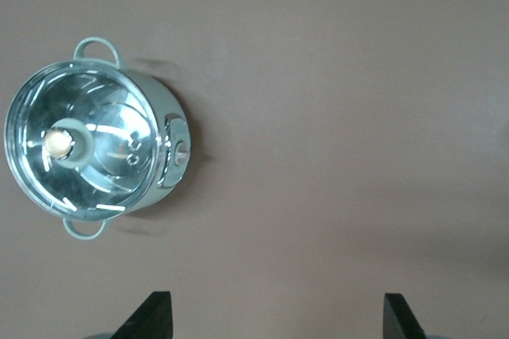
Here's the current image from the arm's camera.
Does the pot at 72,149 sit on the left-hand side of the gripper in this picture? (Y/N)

Y

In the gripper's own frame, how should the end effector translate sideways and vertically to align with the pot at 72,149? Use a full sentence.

To center the pot at 72,149 on the tool axis, the gripper moves 29.9 cm left and 7.1 cm up.

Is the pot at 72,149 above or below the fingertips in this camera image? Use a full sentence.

In the camera image, the pot at 72,149 is above the fingertips.

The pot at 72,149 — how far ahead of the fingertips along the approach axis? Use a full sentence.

Projected onto the approach axis, the distance from the fingertips to the pot at 72,149 comes to 32.8 cm.

